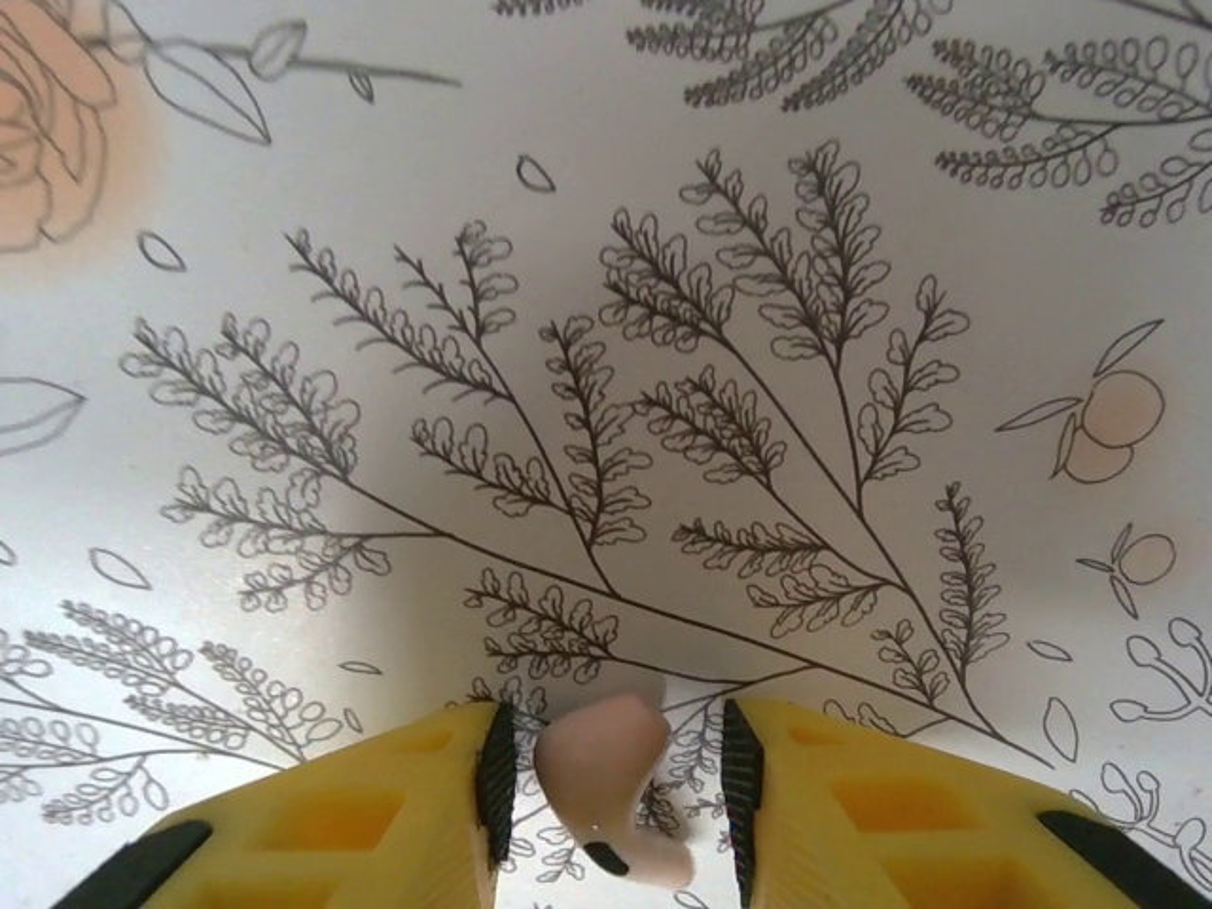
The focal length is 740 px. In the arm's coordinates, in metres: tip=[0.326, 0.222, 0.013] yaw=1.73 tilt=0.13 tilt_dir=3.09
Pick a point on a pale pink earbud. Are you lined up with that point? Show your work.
Pale pink earbud: at (599, 752)
Going straight down, the gripper lands at: (620, 735)
Error right in the image ≈ -0.003 m
Error up in the image ≈ 0.001 m
Image right, in the arm's axes = (cos(yaw), sin(yaw)) = (cos(1.73), sin(1.73)) = (-0.159, 0.987)
Image up, in the arm's axes = (-sin(yaw), cos(yaw)) = (-0.987, -0.159)
Move = error right × image right + error up × image up = -0.003 × (-0.159, 0.987) + 0.001 × (-0.987, -0.159) = (-0.001, -0.003) m
New position = tip + move = (0.326, 0.222) + (-0.001, -0.003) = (0.325, 0.219) m
Distance to move = √((-0.001)² + (-0.003)²) = 0.003 m
Lined up (within 0.02 m)? 0.003 < 0.02, so yes
